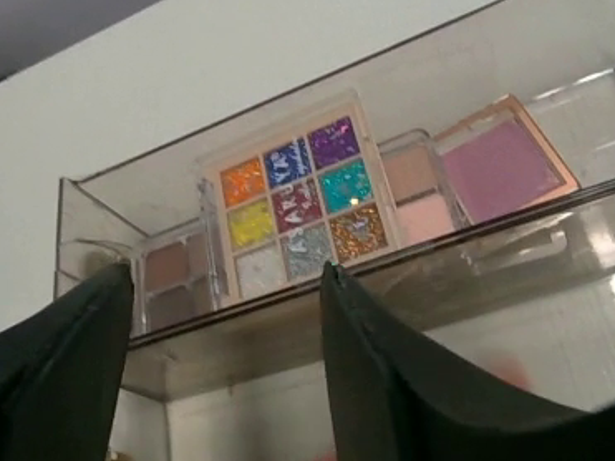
Prompt: If the camera photo were rotated 360 degrees, which side of the small brown palette at (171, 279) would the square pink compact at (499, 169) appear on: right or left?
Response: right

Prompt: If the small brown palette at (171, 279) were moved to the other side of the multicoloured glitter eyeshadow palette at (292, 208), which way would it travel in the picture, left or right?
Response: right

Prompt: Does the multicoloured glitter eyeshadow palette at (292, 208) sit sideways between the square pink compact at (499, 169) and the image's left edge?
Response: yes

Prompt: If the photo is trimmed a little at a time from the top, which of the square pink compact at (499, 169) or the small brown palette at (171, 279) gets cut off first?
Response: the square pink compact

